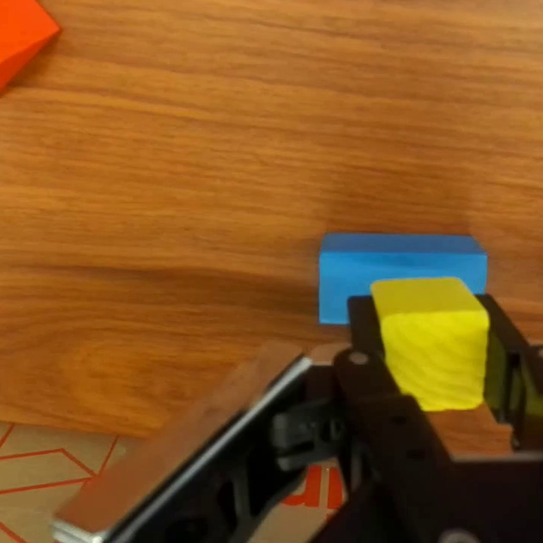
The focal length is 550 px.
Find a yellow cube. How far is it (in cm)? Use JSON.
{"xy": [433, 315], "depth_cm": 14.8}
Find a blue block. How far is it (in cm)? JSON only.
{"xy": [366, 259], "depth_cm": 21.0}
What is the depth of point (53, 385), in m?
0.269
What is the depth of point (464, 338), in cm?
15.0
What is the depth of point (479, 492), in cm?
8.6
